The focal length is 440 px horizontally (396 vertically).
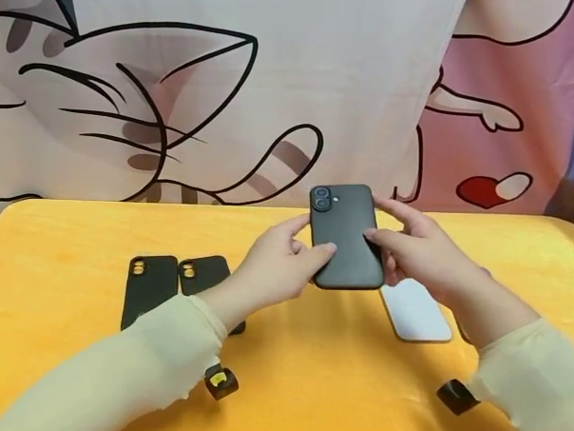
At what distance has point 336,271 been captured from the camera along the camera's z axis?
49.9cm

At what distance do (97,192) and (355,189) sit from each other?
1.546ft

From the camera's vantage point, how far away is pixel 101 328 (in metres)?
0.554

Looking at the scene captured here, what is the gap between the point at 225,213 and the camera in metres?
0.789

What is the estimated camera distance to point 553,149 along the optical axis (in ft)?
2.468

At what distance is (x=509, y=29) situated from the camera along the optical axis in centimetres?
60.8

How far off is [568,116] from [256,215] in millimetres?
485

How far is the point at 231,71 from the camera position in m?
0.621

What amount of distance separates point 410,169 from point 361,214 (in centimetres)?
27.4

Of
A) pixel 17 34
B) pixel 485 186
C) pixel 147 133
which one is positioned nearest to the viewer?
pixel 17 34

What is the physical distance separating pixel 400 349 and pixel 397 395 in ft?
0.222

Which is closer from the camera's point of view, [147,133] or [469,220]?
[147,133]

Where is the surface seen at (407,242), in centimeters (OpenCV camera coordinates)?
(12.0, 3.0, 47.8)

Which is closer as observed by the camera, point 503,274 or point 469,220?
point 503,274

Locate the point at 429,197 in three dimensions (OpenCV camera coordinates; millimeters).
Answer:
(242, -36, 819)

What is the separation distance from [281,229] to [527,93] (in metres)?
0.445

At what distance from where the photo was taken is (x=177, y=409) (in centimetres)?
49.5

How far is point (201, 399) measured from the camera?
505 millimetres

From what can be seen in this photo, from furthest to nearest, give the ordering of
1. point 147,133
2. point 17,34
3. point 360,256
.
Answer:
point 147,133 → point 17,34 → point 360,256

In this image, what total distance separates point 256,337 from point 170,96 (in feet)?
1.315

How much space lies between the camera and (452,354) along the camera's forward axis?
600mm

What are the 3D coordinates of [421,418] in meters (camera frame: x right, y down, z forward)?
(0.143, 0.245, 0.530)

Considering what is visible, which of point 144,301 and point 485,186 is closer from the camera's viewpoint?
point 144,301
